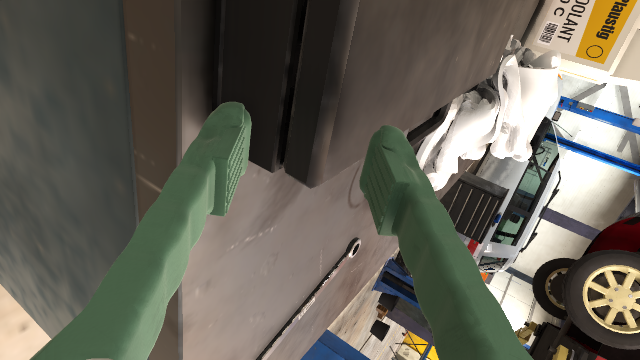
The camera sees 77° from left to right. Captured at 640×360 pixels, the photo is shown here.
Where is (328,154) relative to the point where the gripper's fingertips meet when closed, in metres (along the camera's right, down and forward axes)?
(0.009, 0.001, 0.008)

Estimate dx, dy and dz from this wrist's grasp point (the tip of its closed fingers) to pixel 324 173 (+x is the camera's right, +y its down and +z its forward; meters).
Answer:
(0.007, 0.010, 0.013)

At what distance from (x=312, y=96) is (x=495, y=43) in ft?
0.950

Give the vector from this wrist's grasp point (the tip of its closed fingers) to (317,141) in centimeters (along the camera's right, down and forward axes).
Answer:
(0.4, -0.4, 0.2)

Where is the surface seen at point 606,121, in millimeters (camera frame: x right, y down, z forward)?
(7313, -1493, 10351)

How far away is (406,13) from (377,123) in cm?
5.6

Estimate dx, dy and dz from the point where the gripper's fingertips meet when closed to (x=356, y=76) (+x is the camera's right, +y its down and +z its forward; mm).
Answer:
(21, -32, -3)

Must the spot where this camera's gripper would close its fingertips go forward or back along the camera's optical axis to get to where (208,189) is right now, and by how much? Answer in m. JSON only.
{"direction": "back", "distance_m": 0.040}

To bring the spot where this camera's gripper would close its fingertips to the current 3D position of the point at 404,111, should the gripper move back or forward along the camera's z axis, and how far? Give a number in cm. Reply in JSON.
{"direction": "forward", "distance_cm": 7.1}

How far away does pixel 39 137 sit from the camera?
29.8 centimetres

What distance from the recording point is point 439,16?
0.743 feet

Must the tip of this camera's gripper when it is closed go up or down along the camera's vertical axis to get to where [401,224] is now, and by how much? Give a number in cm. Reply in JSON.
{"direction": "down", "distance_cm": 2.9}

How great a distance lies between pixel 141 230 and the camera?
10.1 cm

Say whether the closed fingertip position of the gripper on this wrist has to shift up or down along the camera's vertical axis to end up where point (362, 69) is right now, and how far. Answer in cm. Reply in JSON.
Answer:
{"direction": "up", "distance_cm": 3.5}

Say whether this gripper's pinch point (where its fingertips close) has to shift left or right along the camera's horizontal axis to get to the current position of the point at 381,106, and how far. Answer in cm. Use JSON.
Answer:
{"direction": "right", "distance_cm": 3.7}

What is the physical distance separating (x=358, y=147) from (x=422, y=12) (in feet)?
0.245

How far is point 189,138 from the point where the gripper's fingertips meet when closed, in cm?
6.9

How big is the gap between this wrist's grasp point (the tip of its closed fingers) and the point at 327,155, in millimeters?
11

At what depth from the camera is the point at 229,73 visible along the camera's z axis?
0.632 ft

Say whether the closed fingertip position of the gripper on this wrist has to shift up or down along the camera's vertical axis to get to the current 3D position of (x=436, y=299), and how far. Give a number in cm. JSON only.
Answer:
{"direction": "down", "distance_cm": 4.6}
